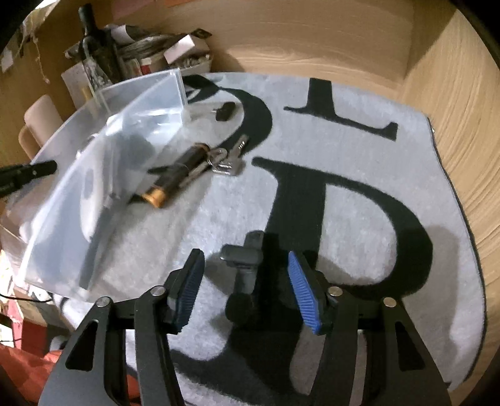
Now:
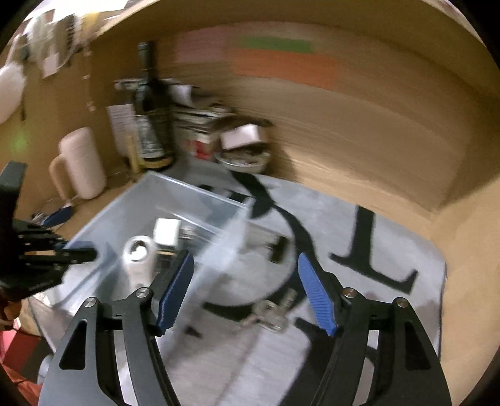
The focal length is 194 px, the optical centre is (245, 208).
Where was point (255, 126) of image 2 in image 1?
[192, 37]
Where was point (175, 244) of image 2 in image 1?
[123, 131]
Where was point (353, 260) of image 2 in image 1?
[311, 108]
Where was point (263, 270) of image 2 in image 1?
[212, 129]
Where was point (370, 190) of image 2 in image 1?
[323, 67]
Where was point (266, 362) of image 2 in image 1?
[223, 209]
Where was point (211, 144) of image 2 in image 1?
[156, 63]
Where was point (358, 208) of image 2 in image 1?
[313, 79]
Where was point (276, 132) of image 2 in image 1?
[215, 39]
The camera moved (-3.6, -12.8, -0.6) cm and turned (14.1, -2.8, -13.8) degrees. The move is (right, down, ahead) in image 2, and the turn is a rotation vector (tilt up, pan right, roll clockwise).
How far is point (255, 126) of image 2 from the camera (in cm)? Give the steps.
Match in image 1: (192, 37)
Lens distortion: too large to triangulate
Depth by eye ≈ 33.8 cm
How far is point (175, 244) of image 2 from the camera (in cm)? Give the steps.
Match in image 1: (123, 131)
Lens distortion: too large to triangulate
Depth by eye ≈ 23.0 cm
